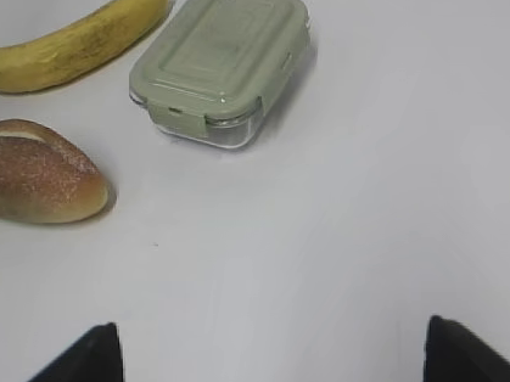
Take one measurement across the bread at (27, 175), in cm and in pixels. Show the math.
Actual size ≈ 6.8 cm
Opposite edges: (16, 222), (40, 126)
Apparent size = √((40 - 16)² + (222 - 126)²) = 99 px
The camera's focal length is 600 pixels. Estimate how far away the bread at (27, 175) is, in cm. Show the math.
Distance = focal length × actual size / apparent size = 600 × 6.8 / 99 = 41.2 cm
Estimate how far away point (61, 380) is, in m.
0.094
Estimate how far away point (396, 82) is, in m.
0.489
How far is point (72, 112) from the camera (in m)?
0.499
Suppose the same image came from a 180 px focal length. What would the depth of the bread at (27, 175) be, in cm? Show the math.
Distance = focal length × actual size / apparent size = 180 × 6.8 / 99 = 12.4 cm
